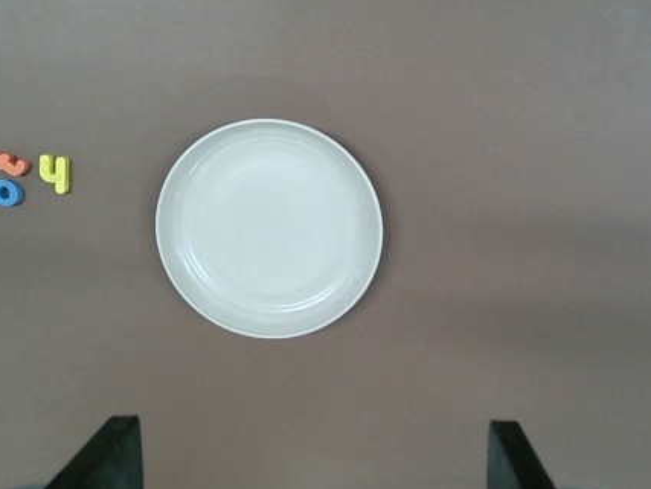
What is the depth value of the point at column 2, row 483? It's 25.2 in away.
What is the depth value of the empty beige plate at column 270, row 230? It's 21.3 in away.
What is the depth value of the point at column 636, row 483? It's 23.0 in away.
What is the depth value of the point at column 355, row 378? It's 22.8 in away.
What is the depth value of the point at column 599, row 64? It's 19.0 in away.
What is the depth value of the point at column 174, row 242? It's 21.2 in away.
